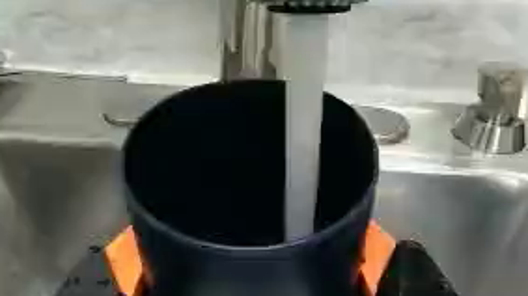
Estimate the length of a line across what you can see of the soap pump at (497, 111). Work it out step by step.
Physical size ≈ 6.7 cm
Edges: (483, 151), (515, 65)
Size in the image = √((515 − 483)² + (151 − 65)²) = 92 px
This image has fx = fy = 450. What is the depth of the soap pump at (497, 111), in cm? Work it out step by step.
Distance from the camera = focal length × physical size / size in the image = 450 × 6.7 / 92 = 32.8 cm
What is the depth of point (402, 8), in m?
0.396
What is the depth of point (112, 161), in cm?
36.6
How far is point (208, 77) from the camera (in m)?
0.450
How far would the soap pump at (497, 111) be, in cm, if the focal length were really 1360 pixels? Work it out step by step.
Distance from the camera = focal length × physical size / size in the image = 1360 × 6.7 / 92 = 99.0 cm
